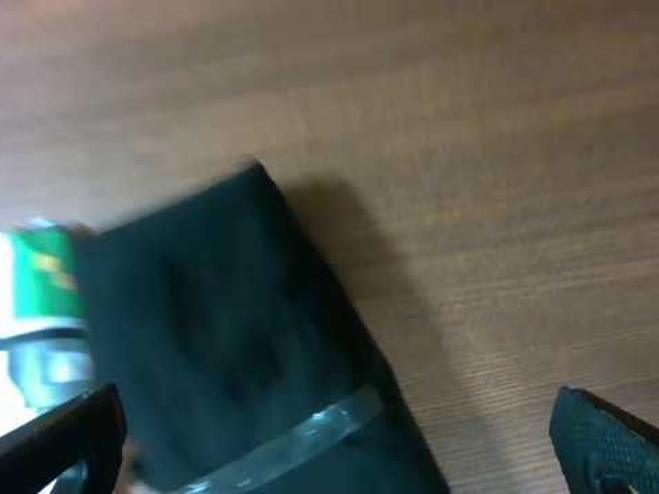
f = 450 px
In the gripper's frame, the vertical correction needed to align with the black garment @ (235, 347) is 3.4 centimetres down.
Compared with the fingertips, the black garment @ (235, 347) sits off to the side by 4.3 centimetres left.
